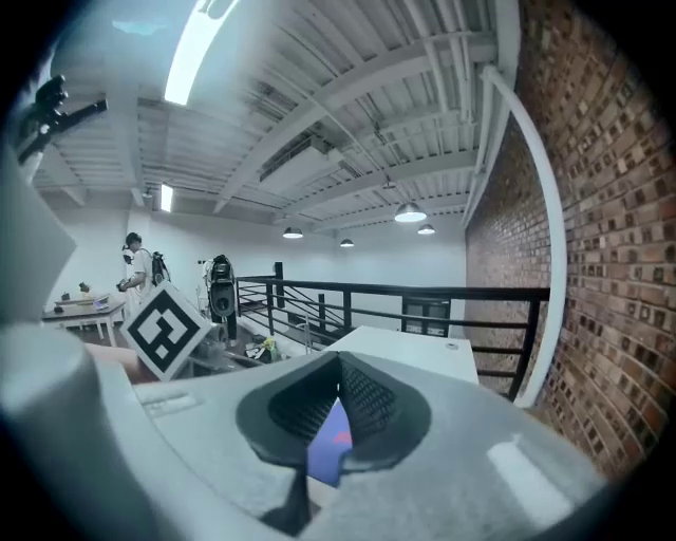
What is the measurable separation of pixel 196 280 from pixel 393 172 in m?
5.20

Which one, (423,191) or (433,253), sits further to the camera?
(433,253)

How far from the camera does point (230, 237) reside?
396.9 cm

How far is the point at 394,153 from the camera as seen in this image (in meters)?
2.24

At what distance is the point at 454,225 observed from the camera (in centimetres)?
493.8

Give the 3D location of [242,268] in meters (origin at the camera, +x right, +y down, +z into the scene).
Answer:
(-2.869, -0.083, 4.280)

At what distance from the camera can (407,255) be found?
19.523ft

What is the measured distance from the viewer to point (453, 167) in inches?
79.13

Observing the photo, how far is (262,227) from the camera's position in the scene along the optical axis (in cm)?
469.5

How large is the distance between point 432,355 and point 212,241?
5.00 metres

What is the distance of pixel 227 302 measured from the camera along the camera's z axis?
181.8 cm

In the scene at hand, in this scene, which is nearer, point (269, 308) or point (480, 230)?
point (269, 308)

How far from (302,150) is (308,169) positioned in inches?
16.35

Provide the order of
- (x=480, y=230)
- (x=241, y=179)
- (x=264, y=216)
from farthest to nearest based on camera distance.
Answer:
(x=264, y=216) > (x=480, y=230) > (x=241, y=179)

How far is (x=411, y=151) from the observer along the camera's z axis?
7.071 feet

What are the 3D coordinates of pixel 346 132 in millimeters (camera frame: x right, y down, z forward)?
(80, -1536, 1431)

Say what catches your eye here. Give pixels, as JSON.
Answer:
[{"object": "purple notebook", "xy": [330, 437]}]

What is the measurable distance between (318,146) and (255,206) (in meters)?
3.30
